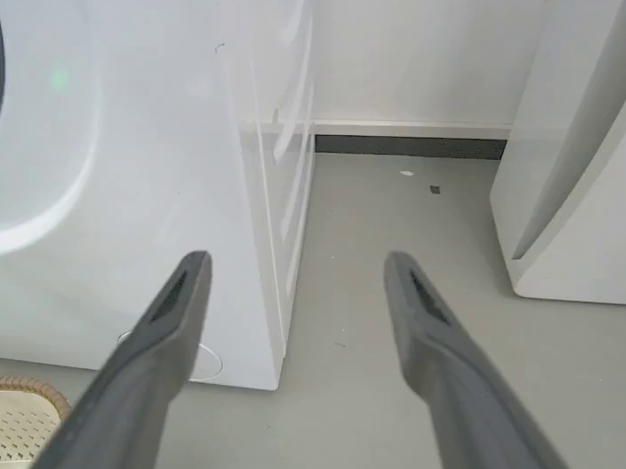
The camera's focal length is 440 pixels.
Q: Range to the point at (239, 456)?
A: Its depth is about 18.8 in.
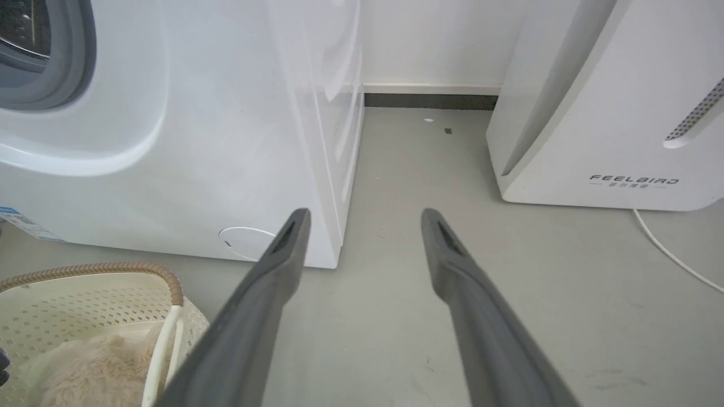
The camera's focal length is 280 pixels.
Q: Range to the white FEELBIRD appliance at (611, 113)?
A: Its depth is about 14.0 in.
